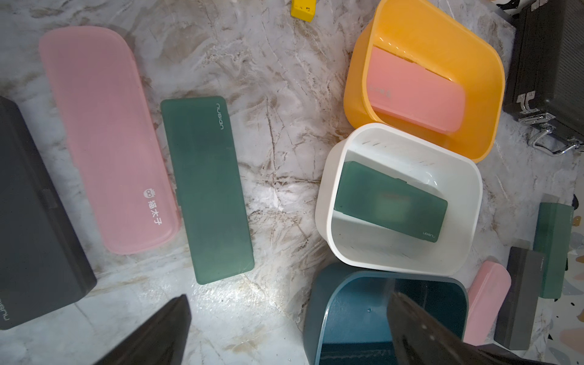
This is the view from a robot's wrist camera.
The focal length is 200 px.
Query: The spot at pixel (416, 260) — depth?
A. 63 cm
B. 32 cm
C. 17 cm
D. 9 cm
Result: B. 32 cm
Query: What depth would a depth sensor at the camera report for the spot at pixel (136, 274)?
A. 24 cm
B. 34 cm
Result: A. 24 cm
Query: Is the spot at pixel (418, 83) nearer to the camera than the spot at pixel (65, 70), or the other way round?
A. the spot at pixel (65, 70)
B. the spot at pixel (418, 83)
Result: A. the spot at pixel (65, 70)
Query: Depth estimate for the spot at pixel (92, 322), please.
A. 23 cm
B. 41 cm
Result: A. 23 cm
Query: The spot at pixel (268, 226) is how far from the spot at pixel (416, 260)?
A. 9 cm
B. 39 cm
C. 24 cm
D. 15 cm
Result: C. 24 cm
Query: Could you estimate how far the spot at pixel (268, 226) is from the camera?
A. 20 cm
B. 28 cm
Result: B. 28 cm
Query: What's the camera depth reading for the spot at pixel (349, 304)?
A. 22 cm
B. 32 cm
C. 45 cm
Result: B. 32 cm
